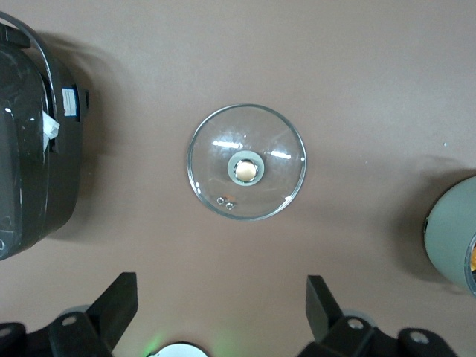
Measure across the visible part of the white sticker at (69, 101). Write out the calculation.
Real span ≈ 4.4 cm
Endpoints: (69, 89), (71, 115)
Span in the image = √((71 - 69)² + (115 - 89)²) = 26 px
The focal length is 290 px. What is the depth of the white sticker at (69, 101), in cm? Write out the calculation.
Depth = focal length × real span / span in the image = 290 × 4.4 / 26 = 49.1 cm
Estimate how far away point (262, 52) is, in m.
0.538
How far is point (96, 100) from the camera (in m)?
0.561
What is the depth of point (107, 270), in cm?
64.8
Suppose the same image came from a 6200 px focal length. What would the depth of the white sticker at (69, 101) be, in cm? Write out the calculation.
Depth = focal length × real span / span in the image = 6200 × 4.4 / 26 = 1049.2 cm
